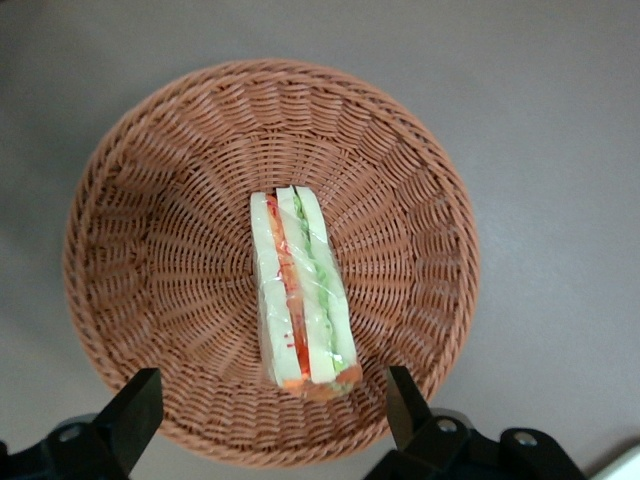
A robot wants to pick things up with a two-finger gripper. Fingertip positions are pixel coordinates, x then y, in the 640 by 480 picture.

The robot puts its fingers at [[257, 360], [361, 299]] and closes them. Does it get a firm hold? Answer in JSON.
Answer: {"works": true}

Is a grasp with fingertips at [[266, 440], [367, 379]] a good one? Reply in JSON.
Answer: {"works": false, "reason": "slips"}

